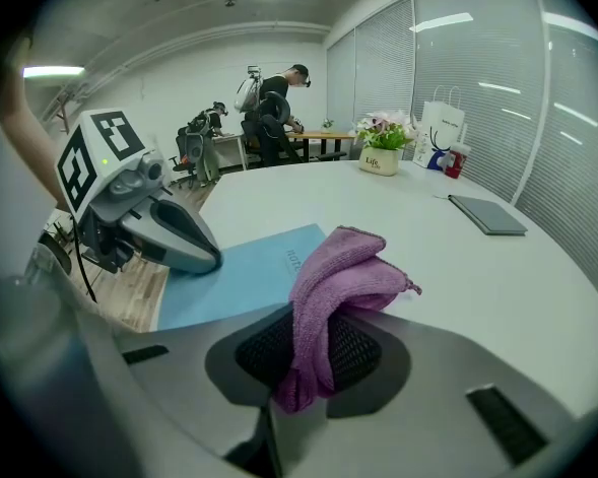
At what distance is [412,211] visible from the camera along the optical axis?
0.249m

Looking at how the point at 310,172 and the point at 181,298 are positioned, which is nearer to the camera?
the point at 181,298

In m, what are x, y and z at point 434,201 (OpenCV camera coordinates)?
(0.317, -0.087, 0.279)

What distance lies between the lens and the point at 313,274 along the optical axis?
0.103 metres

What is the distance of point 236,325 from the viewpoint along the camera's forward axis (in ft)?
0.238

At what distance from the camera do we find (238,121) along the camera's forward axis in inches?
104.05

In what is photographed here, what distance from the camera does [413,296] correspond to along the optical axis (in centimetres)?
12.9

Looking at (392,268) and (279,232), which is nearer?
(392,268)

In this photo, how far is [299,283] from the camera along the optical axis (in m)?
0.106

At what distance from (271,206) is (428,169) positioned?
0.664 metres

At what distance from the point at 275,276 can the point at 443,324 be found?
0.578 feet

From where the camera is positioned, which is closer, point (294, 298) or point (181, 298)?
point (294, 298)

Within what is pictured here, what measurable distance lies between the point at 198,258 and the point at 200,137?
3.365 metres

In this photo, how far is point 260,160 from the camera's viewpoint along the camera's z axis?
10.587ft

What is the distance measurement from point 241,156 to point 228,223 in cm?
325.0

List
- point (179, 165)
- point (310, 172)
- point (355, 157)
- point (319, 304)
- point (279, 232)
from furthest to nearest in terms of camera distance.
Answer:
point (179, 165)
point (355, 157)
point (310, 172)
point (279, 232)
point (319, 304)

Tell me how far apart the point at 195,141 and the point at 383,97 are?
3188 millimetres

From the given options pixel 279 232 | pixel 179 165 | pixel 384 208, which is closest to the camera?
pixel 279 232

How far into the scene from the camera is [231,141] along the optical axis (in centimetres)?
283.4

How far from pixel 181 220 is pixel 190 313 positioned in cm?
10.5

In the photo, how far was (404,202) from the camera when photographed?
27.7 centimetres

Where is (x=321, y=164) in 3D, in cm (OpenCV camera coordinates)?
(7.6, -26.1, 50.0)

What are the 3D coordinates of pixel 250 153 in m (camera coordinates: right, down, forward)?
(-1.071, -1.818, 2.977)
